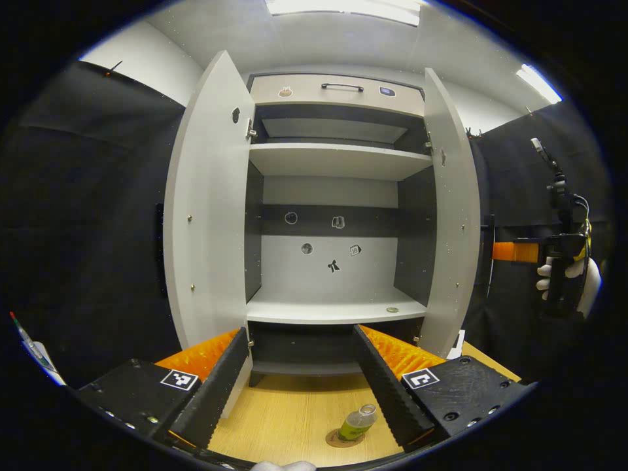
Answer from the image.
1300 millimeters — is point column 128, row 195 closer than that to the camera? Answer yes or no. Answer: yes
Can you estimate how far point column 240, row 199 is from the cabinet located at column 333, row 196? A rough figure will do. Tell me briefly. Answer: It comes to 383 millimeters.
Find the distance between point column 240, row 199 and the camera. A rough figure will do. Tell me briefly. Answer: Estimated at 419 millimeters.
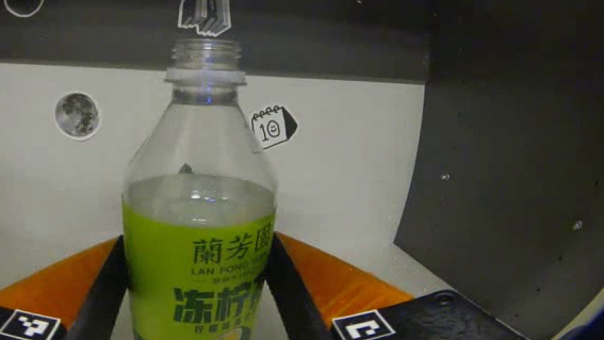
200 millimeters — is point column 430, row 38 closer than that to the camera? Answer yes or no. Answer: no
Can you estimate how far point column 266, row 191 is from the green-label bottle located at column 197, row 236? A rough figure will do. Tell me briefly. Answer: It comes to 30 millimeters.
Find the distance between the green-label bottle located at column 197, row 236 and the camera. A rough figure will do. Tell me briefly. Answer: Estimated at 106 millimeters.
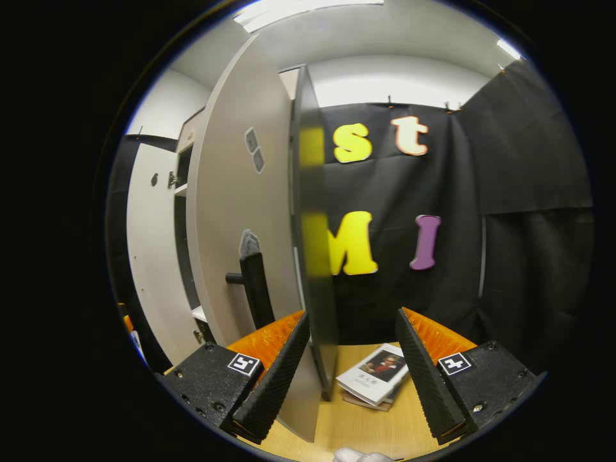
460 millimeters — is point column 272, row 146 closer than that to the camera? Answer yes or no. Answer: yes
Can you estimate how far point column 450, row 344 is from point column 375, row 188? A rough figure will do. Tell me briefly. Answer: It comes to 875 millimeters.
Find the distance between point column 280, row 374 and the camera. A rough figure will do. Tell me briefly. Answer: Estimated at 72 millimeters.
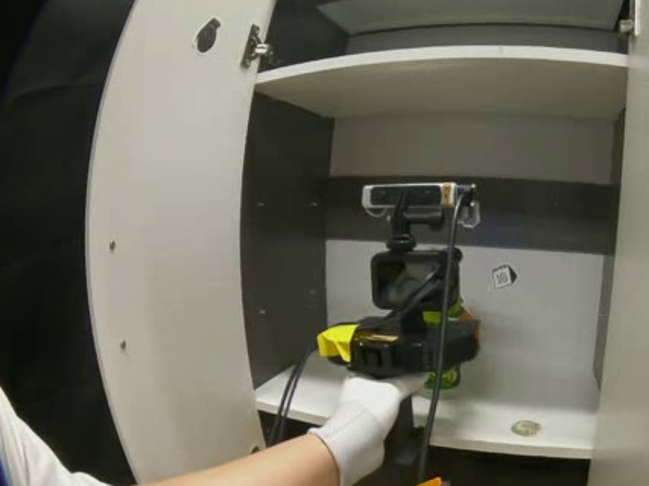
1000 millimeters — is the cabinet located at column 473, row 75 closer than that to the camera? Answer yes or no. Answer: yes
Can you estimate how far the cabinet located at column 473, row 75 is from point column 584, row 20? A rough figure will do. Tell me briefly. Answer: It comes to 265 millimeters.
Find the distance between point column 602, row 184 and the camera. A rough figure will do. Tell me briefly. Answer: Estimated at 622 millimeters.
